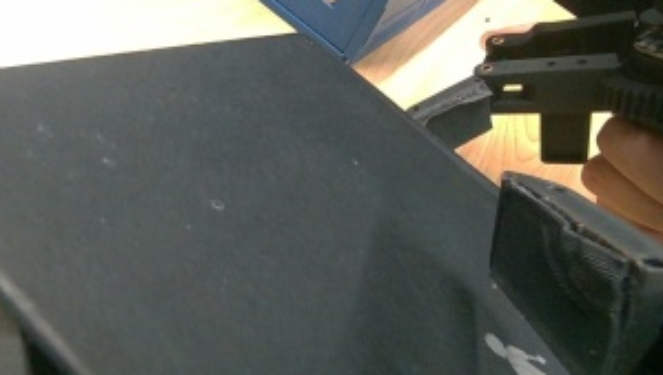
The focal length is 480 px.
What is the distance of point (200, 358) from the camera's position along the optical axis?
62 millimetres

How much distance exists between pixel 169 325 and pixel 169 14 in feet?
0.691

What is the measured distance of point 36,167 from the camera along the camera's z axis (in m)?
0.069

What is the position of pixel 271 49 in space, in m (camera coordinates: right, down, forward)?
(-0.020, -0.046, 0.158)

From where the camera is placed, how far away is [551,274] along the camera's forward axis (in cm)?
8.2

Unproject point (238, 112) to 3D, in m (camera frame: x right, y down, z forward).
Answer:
(-0.022, -0.018, 0.113)

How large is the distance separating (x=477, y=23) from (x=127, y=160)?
37.2cm

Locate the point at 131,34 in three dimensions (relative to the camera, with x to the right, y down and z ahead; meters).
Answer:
(-0.093, -0.072, 0.214)

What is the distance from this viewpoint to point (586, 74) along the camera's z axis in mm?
190

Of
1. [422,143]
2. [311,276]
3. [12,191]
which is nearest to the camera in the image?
[12,191]

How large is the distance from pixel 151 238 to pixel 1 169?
0.079ft

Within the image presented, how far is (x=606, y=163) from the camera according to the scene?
20.7 centimetres

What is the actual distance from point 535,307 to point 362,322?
2.9 cm

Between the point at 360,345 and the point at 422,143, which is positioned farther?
the point at 422,143

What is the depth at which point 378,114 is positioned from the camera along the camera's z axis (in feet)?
0.541

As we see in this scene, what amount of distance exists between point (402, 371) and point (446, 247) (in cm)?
3.7

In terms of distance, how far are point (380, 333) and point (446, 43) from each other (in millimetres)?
305

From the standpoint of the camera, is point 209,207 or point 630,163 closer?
point 209,207

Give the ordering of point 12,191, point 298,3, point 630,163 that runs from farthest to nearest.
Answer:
point 298,3, point 630,163, point 12,191

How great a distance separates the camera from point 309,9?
0.266 meters

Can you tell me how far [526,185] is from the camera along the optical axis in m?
0.085

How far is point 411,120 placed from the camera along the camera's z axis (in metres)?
0.173

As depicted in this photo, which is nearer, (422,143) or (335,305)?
(335,305)
